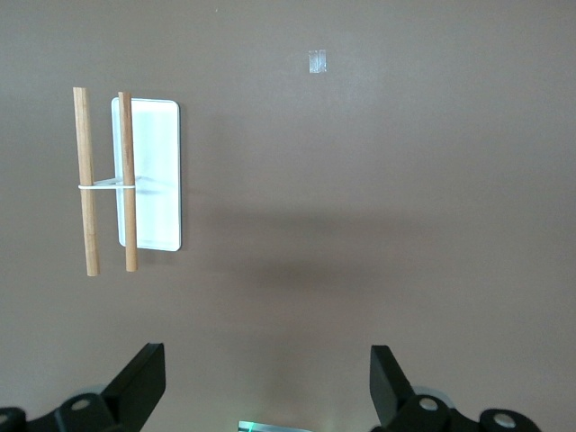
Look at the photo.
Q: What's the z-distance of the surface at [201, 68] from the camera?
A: ~0.507 m.
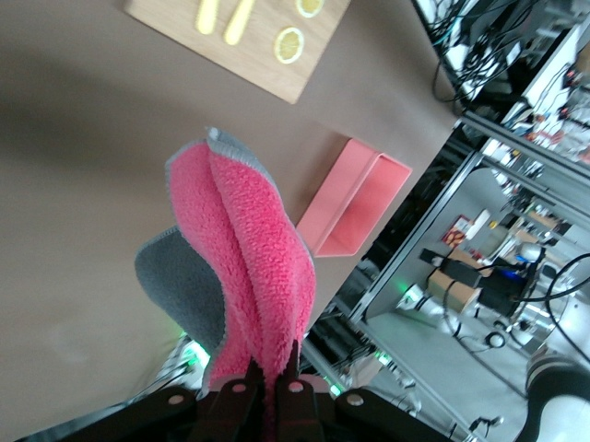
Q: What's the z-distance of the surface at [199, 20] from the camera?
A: ~0.480 m.
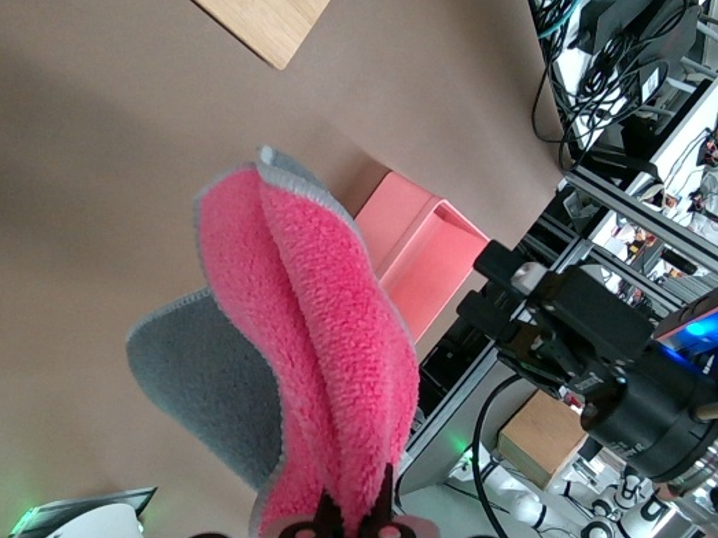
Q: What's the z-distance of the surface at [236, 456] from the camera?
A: ~0.190 m.
